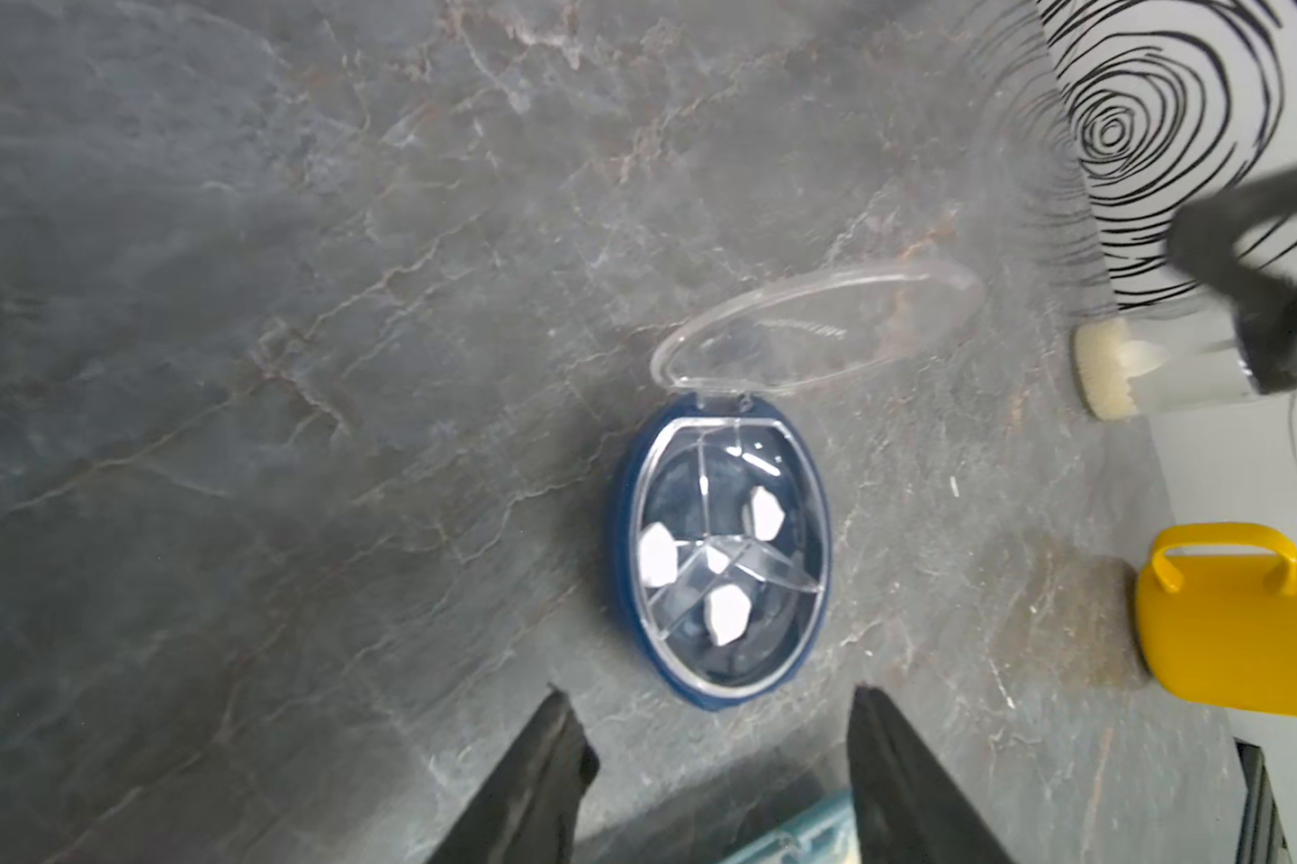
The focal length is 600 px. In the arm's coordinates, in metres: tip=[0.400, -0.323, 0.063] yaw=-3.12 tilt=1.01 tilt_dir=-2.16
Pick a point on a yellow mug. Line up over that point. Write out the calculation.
Yellow mug: pixel (1256, 639)
Going straight down, the gripper lands at: (551, 674)
Error right in the image: about 0.388 m
Error up in the image: about -0.015 m (measured in the arm's xy plane; from this camera angle, the point appears above the landing spot)
Image right, in the arm's axes = (cos(yaw), sin(yaw)) = (cos(-3.12), sin(-3.12)) = (-1.000, -0.022)
Image up, in the arm's axes = (-sin(yaw), cos(yaw)) = (0.022, -1.000)
Move = error right * image right + error up * image up = 0.388 * (-1.000, -0.022) + (-0.015) * (0.022, -1.000) = (-0.388, 0.006) m
Target = tip + move = (0.400, -0.323) + (-0.388, 0.006) = (0.012, -0.317) m
Distance to move = sqrt((-0.388)^2 + 0.006^2) = 0.388 m
Lined up already (within 0.02 m)? 0.388 >= 0.02, so no
